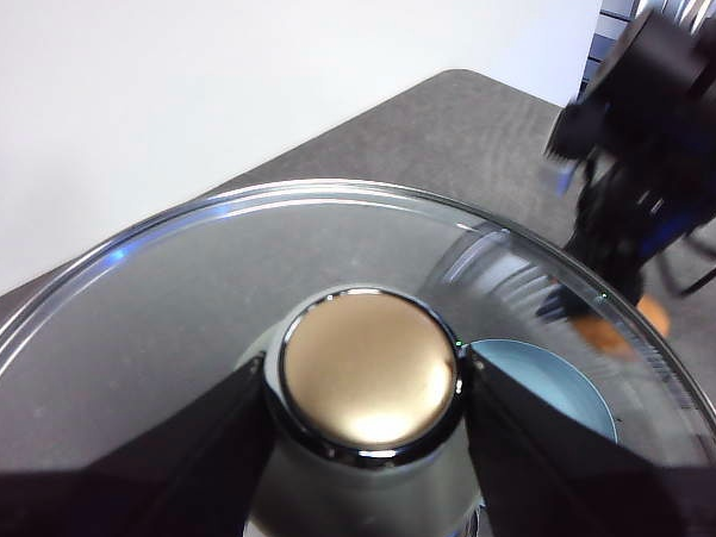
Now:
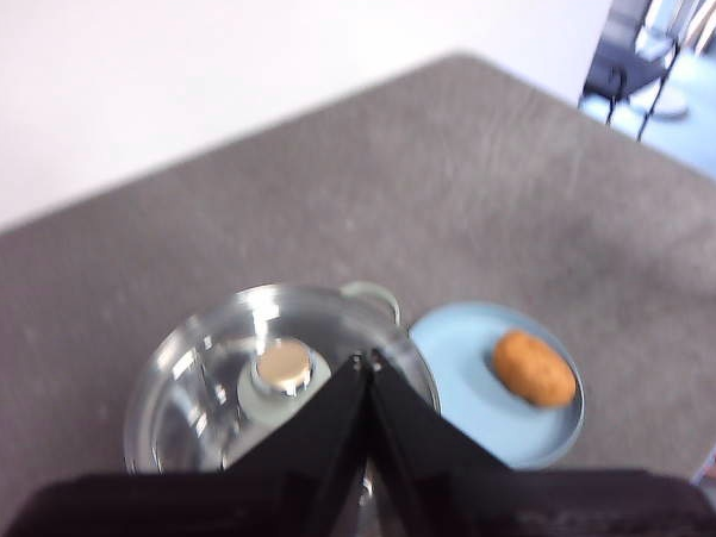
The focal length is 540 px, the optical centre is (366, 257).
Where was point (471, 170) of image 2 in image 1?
[476, 192]
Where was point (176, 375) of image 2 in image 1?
hidden
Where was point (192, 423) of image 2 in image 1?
hidden
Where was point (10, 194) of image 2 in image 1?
[6, 264]
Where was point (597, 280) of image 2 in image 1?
hidden
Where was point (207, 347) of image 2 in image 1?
hidden
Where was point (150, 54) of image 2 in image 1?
[138, 107]
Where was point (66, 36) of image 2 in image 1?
[49, 100]
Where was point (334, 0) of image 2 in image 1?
[320, 32]
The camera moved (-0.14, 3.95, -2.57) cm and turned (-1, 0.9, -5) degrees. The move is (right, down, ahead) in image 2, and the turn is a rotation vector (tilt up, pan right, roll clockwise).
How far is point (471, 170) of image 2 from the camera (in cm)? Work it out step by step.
In image 1: (476, 192)
Lens distortion: small
Without the rotation = (476, 192) rotated by (1, -0.9, 5) degrees = (473, 192)
Parallax in y = 192 - 170 = 22 px
Pixels from centre = 192 - 257 = -65 px
Depth = (focal length * move down - pixels from centre * move ahead) / parallax = (540 * 3.95 - (-65) * (-2.57)) / 22 = (2133 - 167.05) / 22 = 1965.95 / 22 = 89.4 cm
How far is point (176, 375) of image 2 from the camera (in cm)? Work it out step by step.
In image 1: hidden, so can't triangulate
Depth by eye ≈ 45.3 cm
